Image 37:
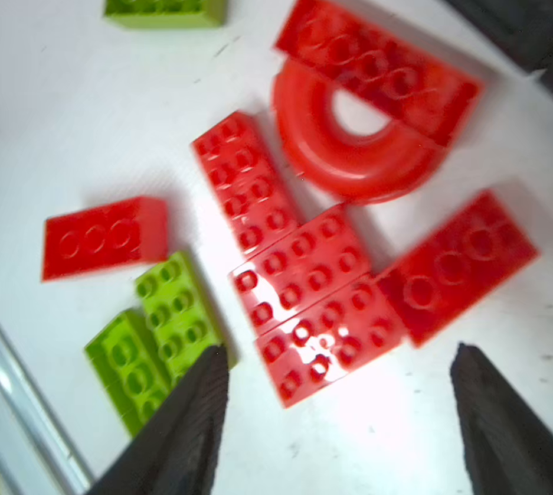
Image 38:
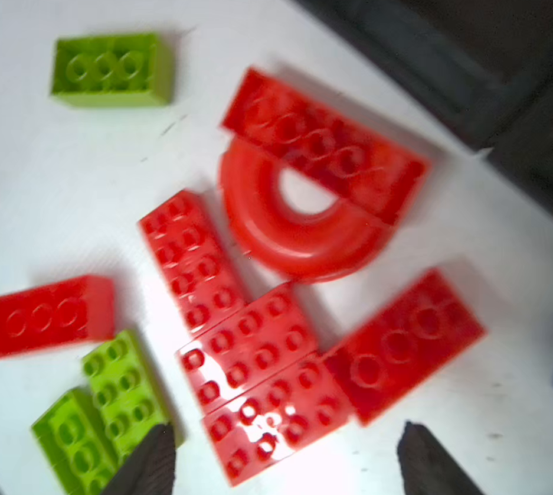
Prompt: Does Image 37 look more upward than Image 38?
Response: no

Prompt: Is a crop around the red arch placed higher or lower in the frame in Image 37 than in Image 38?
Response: higher

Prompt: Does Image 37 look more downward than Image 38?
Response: yes

